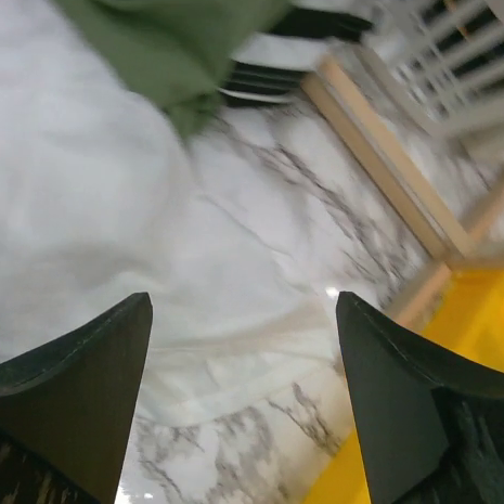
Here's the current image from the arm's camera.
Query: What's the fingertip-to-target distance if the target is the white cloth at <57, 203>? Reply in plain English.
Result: Right now, the white cloth at <57, 203> is 13.0 centimeters from the gripper tips.
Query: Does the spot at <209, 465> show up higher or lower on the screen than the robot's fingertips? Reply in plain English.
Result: In the camera image, the spot at <209, 465> appears lower than the robot's fingertips.
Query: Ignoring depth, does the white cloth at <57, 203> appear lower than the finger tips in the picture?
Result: No.
